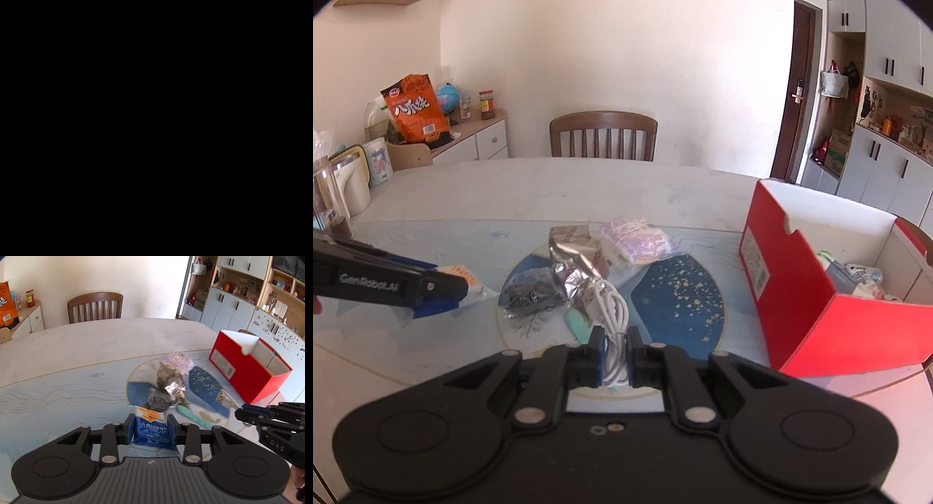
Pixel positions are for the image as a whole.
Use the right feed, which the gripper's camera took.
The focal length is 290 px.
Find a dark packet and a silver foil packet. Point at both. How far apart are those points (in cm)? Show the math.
Dark packet: pixel (530, 294), depth ≈ 27.7 cm
Silver foil packet: pixel (577, 260), depth ≈ 27.7 cm
Gap in the image plane ≈ 5.8 cm
Depth gap = 27.7 - 27.7 = 0.0 cm
Distance = √(gap in the image plane² + depth gap²) = √(5.8² + 0.0²) = 5.8 cm
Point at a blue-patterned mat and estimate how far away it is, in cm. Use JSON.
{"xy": [681, 294], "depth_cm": 31.0}
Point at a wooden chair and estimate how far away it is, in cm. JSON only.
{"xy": [603, 121], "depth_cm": 109.8}
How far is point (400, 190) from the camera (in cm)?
54.5
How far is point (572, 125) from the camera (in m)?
1.076
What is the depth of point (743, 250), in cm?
35.8
